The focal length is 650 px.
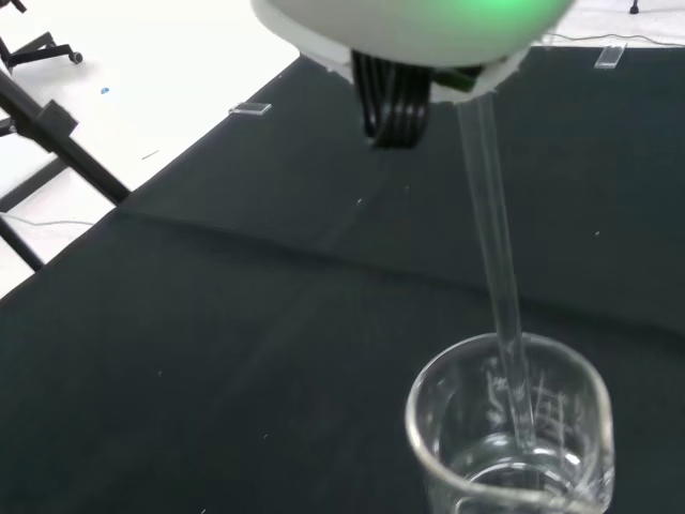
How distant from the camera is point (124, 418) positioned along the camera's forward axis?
394 mm

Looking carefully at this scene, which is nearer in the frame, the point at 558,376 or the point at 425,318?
the point at 558,376

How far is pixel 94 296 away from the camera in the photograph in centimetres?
49.6

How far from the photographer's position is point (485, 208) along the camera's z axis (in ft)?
1.524

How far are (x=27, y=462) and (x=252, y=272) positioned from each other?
18.4cm

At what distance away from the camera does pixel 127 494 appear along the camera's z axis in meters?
0.352

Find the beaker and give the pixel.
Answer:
(511, 434)

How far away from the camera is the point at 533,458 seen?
0.907ft

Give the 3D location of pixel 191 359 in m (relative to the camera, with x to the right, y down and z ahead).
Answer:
(-0.099, 0.065, 0.420)

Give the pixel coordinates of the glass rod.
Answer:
(495, 246)

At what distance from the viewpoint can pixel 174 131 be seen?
2.439m

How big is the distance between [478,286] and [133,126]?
7.829 ft

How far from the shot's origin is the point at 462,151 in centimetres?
53.4

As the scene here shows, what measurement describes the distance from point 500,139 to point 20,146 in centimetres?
237.1

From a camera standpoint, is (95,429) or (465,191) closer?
(95,429)

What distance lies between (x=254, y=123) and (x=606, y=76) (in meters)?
0.331

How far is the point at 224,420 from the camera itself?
376 mm

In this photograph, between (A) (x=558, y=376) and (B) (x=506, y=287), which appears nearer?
(A) (x=558, y=376)

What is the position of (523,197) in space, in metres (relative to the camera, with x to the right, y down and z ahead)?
(0.128, -0.044, 0.471)
